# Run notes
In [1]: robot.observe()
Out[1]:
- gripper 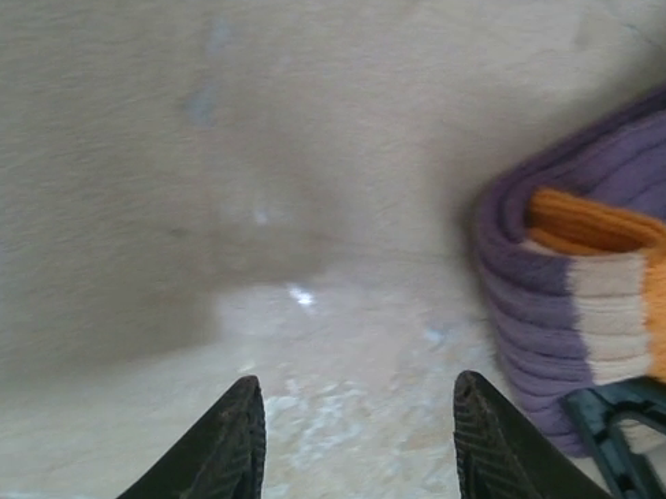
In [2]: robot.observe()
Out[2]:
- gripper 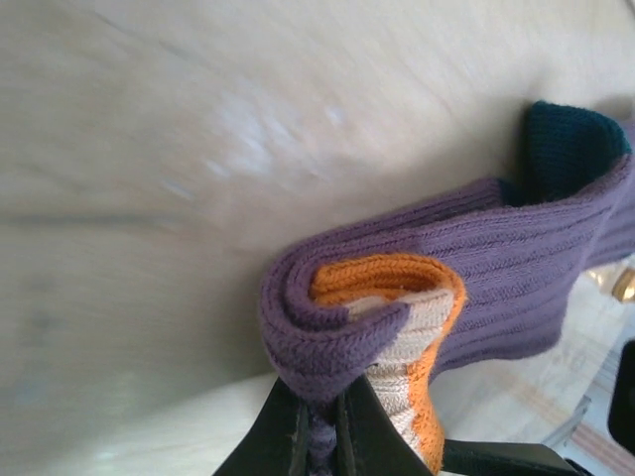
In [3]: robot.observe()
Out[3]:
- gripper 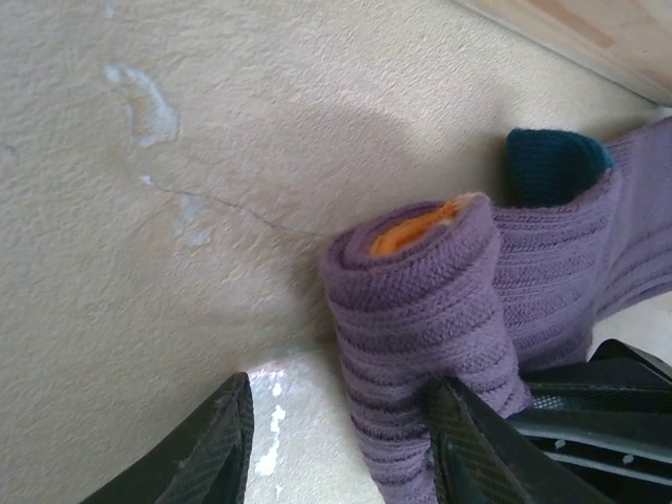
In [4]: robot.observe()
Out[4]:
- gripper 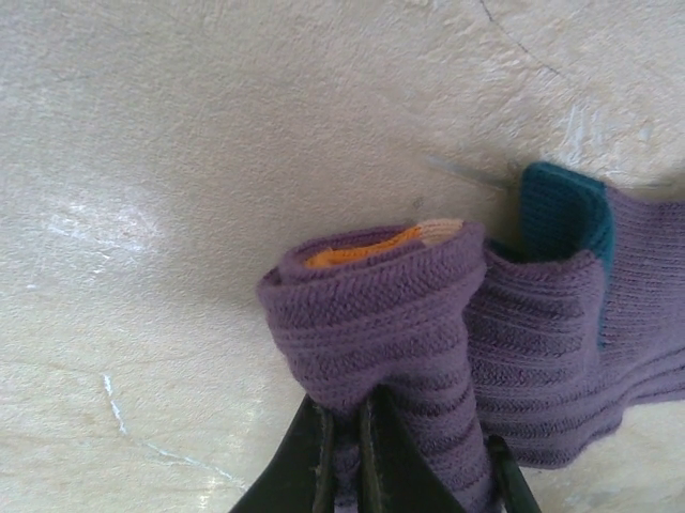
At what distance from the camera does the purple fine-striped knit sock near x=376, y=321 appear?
Looks like 0.078 m.
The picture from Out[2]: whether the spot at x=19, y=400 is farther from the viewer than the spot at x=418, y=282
no
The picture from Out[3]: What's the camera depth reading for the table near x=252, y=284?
About 0.093 m.
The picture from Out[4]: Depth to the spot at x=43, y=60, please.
Approximately 0.075 m.
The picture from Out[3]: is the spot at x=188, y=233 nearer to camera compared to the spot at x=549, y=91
yes
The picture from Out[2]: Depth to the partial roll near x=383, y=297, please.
Its depth is about 0.082 m.
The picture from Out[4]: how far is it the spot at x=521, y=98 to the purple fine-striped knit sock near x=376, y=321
It comes to 0.061 m.
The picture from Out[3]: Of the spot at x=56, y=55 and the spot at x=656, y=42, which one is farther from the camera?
The spot at x=656, y=42 sits farther back.
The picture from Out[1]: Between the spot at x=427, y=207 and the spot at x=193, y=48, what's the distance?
roughly 0.060 m
